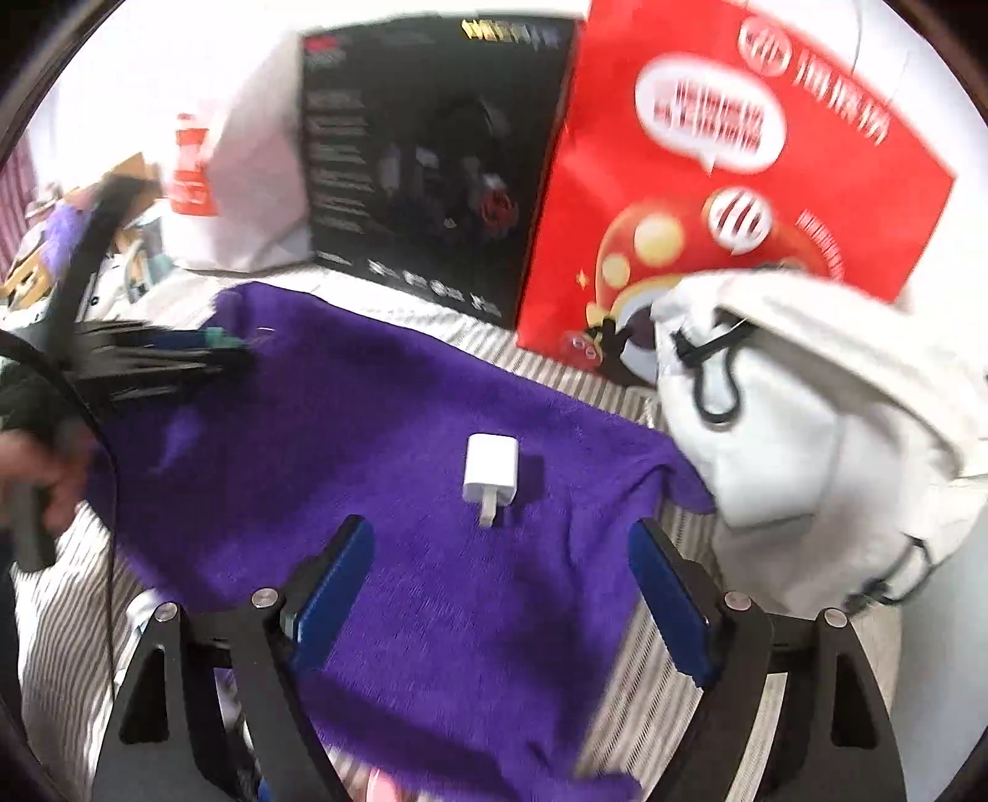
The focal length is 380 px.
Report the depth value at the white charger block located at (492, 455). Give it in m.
0.191 m
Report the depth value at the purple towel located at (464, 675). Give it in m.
0.147 m
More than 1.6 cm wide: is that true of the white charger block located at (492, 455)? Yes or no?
Yes
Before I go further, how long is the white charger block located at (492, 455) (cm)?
4.8 cm
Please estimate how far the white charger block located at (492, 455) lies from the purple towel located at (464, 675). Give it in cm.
11.1 cm
